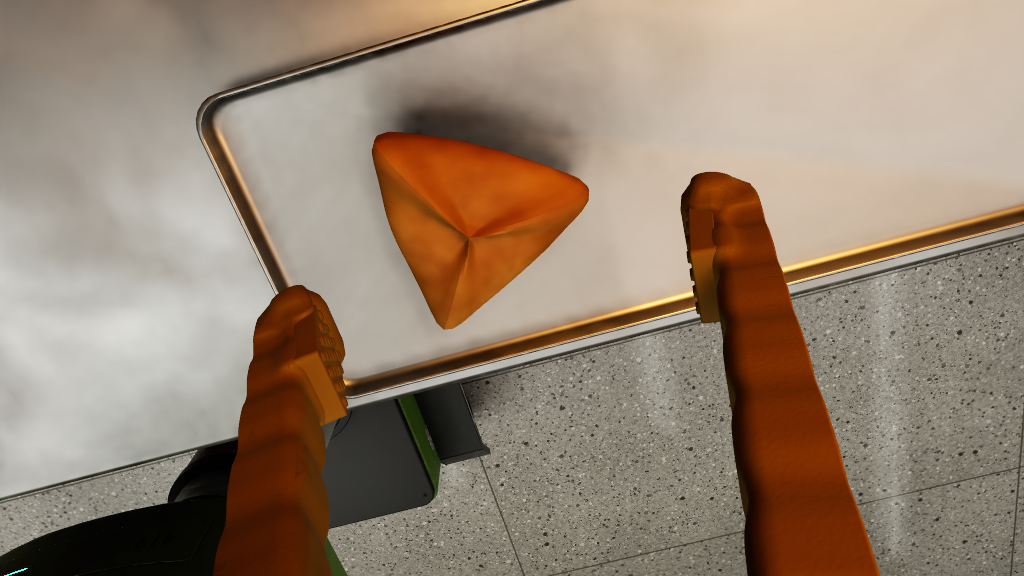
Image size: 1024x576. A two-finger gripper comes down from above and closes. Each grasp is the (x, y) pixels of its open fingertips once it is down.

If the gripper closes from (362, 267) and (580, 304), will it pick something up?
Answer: No

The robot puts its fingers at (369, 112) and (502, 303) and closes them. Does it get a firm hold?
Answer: Yes

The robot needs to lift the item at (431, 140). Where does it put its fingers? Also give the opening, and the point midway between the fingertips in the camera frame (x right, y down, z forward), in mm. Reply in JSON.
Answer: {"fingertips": [[430, 102], [502, 305]], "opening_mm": 79, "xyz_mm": [-15, -28, 227]}

